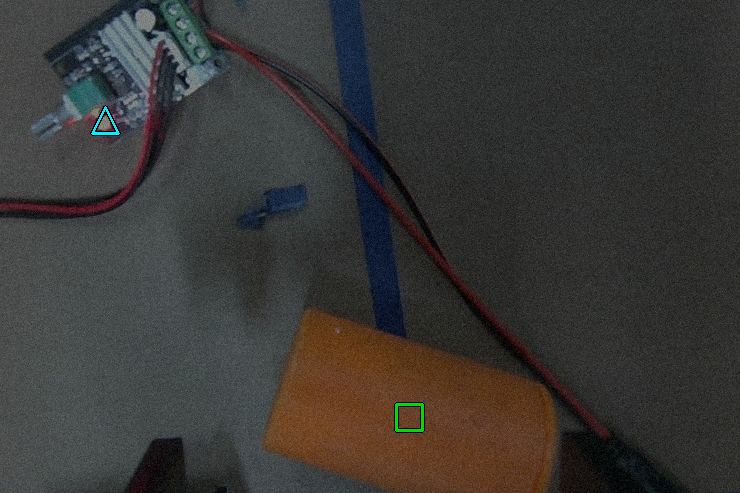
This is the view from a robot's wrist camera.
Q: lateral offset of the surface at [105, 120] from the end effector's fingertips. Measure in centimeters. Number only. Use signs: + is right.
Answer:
-8.5
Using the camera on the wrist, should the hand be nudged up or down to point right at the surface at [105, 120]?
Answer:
up
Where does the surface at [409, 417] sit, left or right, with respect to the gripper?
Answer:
right
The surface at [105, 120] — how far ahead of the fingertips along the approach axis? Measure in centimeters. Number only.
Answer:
5.6
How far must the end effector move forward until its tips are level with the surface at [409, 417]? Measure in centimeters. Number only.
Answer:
1.9
